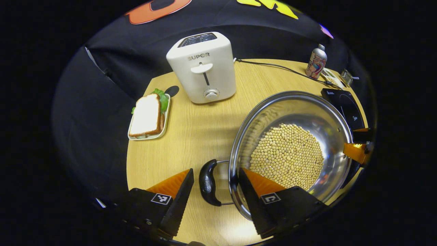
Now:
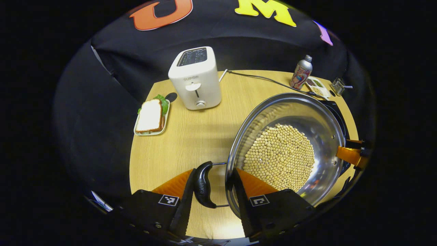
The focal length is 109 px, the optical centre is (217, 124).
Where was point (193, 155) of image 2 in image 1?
[201, 158]
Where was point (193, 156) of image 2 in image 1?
[201, 159]
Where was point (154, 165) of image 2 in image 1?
[156, 169]
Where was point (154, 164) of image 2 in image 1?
[156, 168]
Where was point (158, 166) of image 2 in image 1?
[161, 171]
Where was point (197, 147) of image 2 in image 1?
[206, 147]
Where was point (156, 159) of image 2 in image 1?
[158, 162]
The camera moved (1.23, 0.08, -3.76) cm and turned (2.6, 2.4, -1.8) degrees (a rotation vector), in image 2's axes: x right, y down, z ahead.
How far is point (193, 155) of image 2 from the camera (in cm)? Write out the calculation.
In image 1: (201, 158)
Lens distortion: too large to triangulate
Depth ≈ 23.3 cm
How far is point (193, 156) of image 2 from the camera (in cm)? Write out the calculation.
In image 1: (201, 159)
Lens distortion: too large to triangulate
Depth ≈ 23.2 cm
